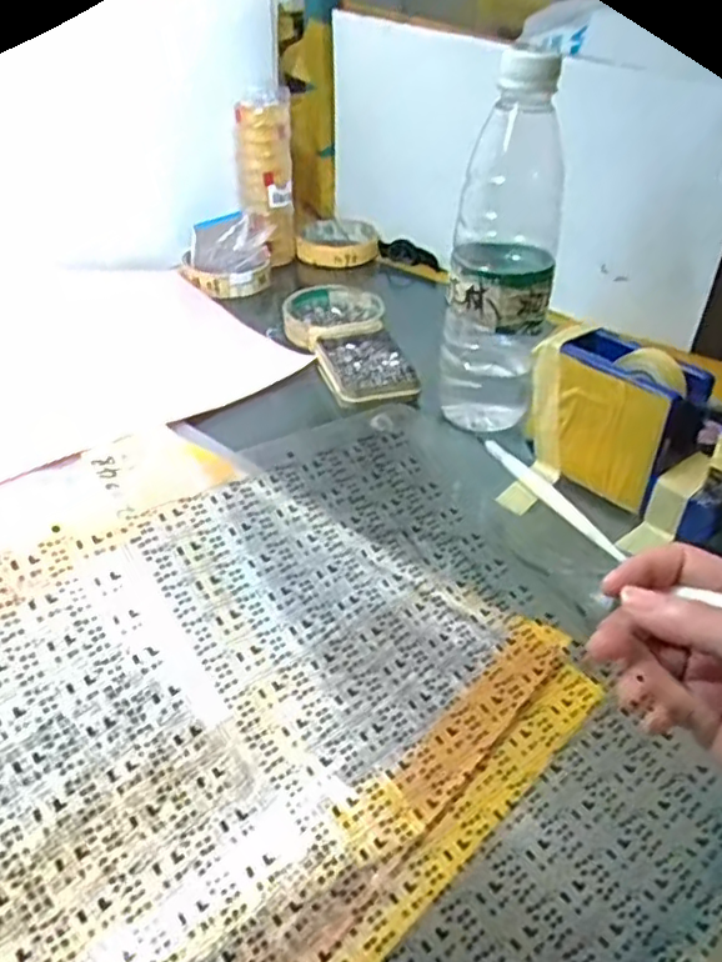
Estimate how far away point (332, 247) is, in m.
0.790
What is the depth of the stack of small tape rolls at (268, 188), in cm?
74.0
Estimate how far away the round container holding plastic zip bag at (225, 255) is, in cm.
71.7
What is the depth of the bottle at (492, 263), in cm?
48.0
